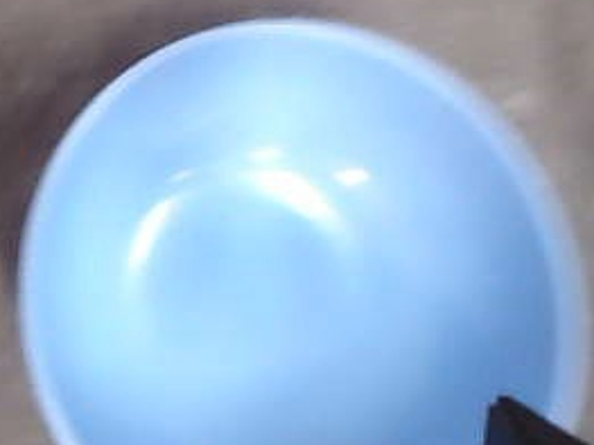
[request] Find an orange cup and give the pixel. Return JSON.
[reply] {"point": null}
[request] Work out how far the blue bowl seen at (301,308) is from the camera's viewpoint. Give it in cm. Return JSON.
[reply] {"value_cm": 28.7}
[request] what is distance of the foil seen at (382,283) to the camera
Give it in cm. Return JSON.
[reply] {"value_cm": null}
